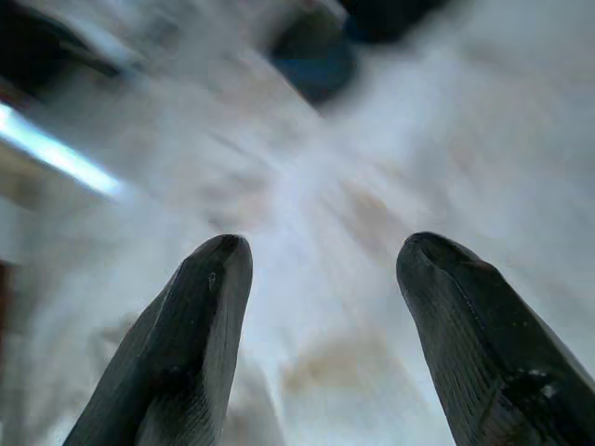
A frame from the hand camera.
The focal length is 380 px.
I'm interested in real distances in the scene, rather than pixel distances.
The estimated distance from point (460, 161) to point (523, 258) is two hundred ninety-eight millimetres.
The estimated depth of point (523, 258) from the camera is eight hundred forty-seven millimetres.
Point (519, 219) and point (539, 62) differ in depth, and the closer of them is point (519, 219).
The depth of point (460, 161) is nine hundred ninety-seven millimetres.
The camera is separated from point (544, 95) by nine hundred sixty-three millimetres.
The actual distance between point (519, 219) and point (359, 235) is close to three hundred ninety-one millimetres.
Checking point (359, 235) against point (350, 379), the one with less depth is point (350, 379).
